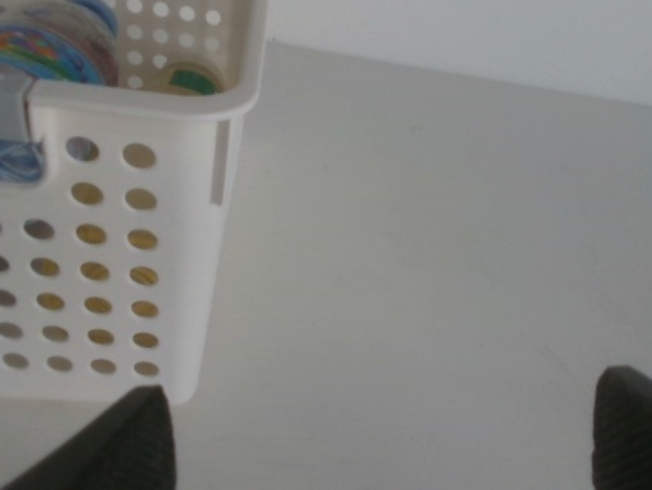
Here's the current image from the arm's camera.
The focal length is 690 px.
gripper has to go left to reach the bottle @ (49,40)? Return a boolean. true
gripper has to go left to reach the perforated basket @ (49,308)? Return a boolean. true
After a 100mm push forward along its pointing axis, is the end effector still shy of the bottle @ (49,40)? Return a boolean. true
